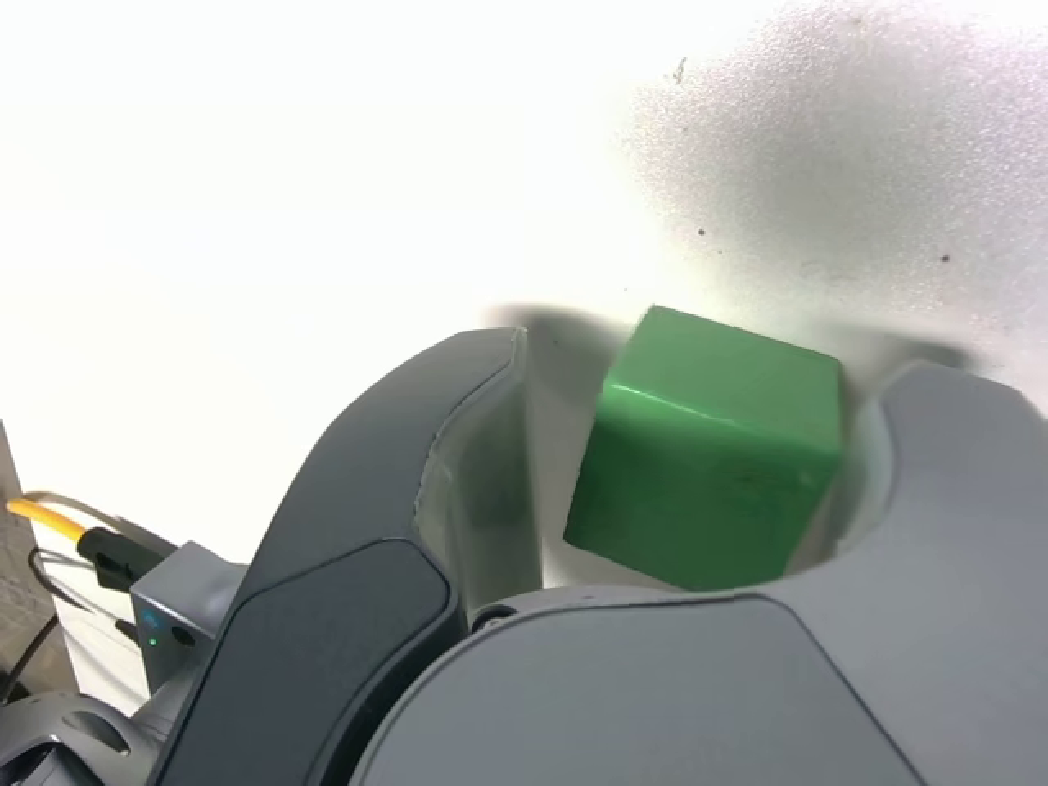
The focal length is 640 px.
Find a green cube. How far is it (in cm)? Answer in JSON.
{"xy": [704, 449], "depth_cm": 10.9}
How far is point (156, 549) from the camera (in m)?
0.281
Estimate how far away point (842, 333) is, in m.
0.131
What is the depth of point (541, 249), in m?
0.148
